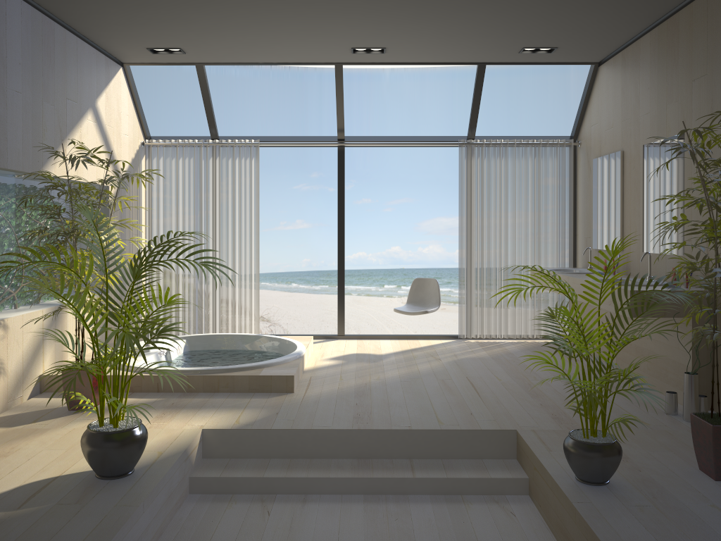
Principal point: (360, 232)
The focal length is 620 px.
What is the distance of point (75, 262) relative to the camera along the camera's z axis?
9.29 ft

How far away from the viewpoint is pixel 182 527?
2992 millimetres

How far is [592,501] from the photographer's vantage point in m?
2.67

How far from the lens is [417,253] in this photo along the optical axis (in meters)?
16.8

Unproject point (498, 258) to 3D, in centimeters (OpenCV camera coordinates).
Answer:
(145, 27, 653)

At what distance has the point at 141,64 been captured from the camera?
596 cm

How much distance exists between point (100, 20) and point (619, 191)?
14.6 feet

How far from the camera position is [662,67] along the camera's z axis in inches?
185

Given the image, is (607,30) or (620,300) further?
(607,30)

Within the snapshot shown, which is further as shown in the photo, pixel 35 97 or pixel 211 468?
pixel 35 97

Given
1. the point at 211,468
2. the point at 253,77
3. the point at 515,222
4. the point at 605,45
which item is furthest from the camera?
the point at 253,77

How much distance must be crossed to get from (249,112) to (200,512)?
14.2 metres

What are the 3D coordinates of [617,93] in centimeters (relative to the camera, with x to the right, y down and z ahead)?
(228, -124, 551)

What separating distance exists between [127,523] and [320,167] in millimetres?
14629

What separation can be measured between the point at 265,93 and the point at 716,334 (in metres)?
14.9

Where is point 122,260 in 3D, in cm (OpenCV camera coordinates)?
(-157, 18, 412)

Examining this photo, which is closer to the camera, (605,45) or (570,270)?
(605,45)

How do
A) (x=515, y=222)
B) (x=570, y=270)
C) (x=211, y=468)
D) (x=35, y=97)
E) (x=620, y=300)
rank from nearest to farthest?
(x=620, y=300)
(x=211, y=468)
(x=35, y=97)
(x=570, y=270)
(x=515, y=222)

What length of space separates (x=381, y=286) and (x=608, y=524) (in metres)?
14.5

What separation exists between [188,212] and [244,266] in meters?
0.82

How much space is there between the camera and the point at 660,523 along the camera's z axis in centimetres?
248

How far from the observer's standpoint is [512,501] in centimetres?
328

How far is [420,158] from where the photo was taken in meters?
16.8
